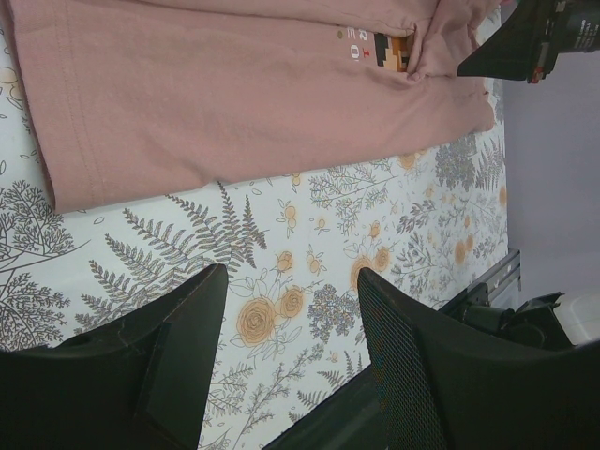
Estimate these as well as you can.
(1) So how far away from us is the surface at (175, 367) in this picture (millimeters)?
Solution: 89 millimeters
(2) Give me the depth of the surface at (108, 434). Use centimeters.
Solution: 6.2 centimeters
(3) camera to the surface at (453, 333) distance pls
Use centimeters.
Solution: 7.9 centimeters
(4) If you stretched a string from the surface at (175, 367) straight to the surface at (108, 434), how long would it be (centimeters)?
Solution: 2.7 centimeters
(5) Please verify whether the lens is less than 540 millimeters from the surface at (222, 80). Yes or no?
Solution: yes
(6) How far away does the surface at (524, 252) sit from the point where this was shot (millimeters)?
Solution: 772 millimeters
